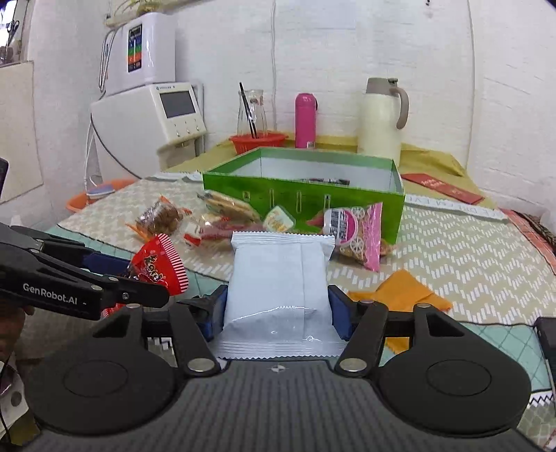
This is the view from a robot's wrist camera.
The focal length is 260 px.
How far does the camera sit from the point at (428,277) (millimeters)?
~247 mm
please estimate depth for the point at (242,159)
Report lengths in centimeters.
~47.4 cm
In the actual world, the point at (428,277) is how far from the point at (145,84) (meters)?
~0.943 m
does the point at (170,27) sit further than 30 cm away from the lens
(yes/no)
Yes
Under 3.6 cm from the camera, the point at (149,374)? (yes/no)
No
